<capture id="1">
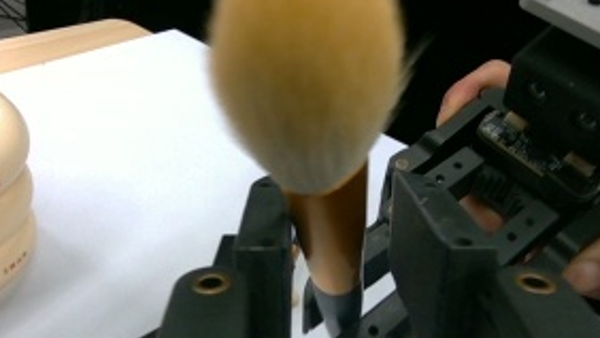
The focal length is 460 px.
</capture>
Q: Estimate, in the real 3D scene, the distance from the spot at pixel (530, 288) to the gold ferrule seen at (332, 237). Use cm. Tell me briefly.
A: Around 3.5 cm, point to point.
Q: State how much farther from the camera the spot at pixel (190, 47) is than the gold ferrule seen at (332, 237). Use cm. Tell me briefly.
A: Roughly 48.4 cm.
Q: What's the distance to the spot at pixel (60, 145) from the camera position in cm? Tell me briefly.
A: The depth is 36.7 cm.
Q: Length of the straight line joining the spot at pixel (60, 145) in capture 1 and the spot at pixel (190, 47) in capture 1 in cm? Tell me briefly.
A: Straight line: 24.9 cm.
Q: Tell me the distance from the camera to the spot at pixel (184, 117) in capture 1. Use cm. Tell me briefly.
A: 44.6 cm or so.
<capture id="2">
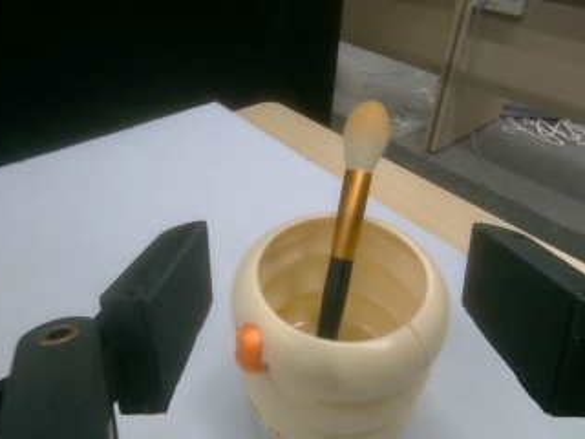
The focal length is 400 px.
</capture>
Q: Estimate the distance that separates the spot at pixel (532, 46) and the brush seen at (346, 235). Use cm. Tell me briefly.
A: That's roughly 139.9 cm.
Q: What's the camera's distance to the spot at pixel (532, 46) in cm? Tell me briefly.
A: Its depth is about 124.1 cm.
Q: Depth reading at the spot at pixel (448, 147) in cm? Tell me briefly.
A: Close to 178.1 cm.
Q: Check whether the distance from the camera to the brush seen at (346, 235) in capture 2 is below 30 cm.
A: Yes
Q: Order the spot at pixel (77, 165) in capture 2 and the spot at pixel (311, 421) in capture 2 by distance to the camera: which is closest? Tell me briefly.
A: the spot at pixel (311, 421) in capture 2
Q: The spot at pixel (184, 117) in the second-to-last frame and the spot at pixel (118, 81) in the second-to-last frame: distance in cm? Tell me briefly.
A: 8.2 cm
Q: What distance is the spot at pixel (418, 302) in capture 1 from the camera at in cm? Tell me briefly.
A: That's 8.6 cm.
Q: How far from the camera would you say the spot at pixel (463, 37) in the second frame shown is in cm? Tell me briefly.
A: 138.1 cm, roughly.
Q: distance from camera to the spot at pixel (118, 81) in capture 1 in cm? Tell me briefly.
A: Somewhere near 46.4 cm.
